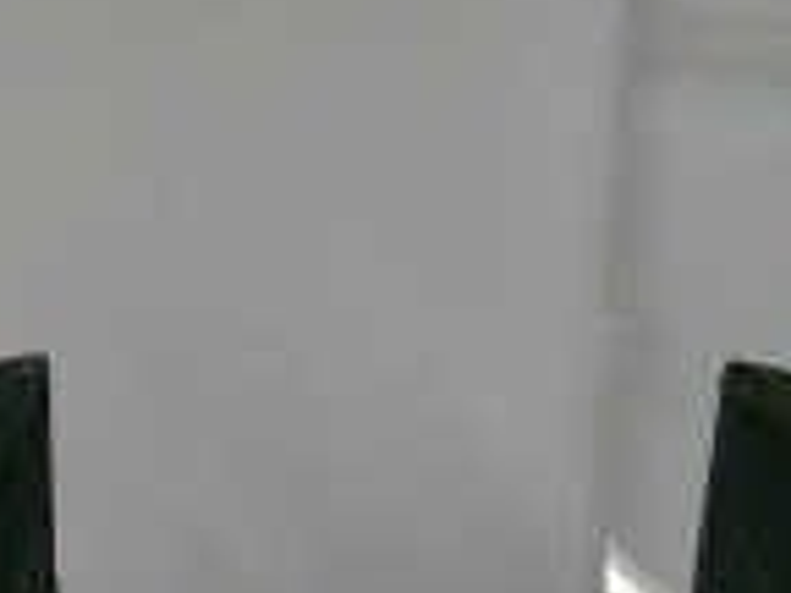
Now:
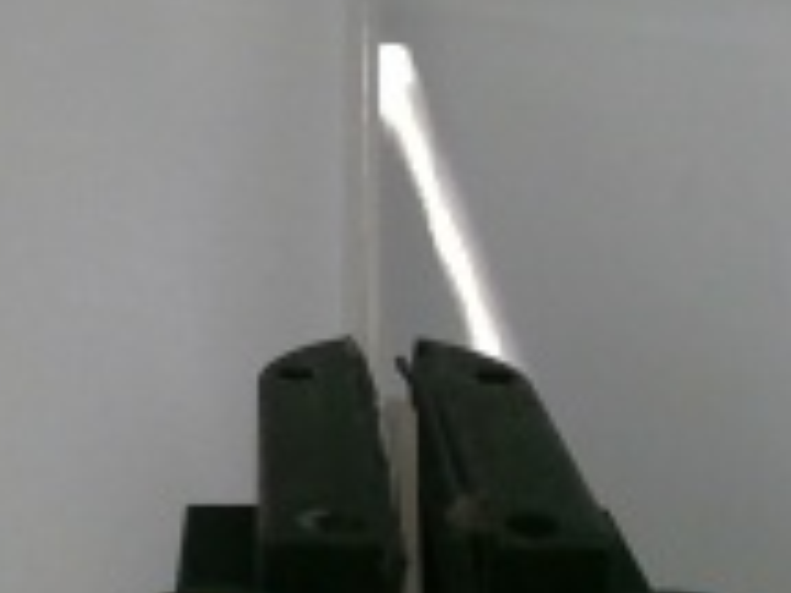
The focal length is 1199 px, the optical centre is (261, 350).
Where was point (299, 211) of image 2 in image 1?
out of view
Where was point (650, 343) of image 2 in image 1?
[147, 240]
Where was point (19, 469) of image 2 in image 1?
out of view
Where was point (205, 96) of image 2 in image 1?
out of view
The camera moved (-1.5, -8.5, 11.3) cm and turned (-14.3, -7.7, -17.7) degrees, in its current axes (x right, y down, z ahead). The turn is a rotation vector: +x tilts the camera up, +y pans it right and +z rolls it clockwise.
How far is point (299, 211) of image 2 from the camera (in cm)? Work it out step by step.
Same point in image 1: out of view, so can't triangulate
Depth by eye: about 14.3 cm
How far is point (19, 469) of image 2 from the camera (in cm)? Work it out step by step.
Same point in image 1: out of view, so can't triangulate
Depth by eye: about 13.1 cm
